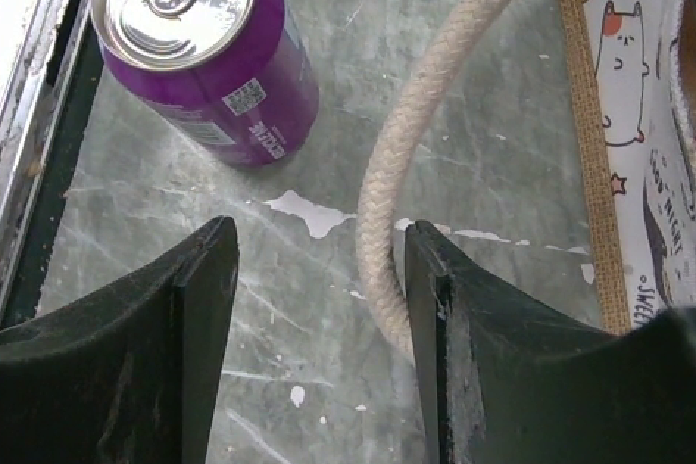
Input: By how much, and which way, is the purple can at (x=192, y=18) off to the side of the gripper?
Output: 44 mm to the left.
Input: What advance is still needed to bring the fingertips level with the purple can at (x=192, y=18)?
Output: 66 mm.
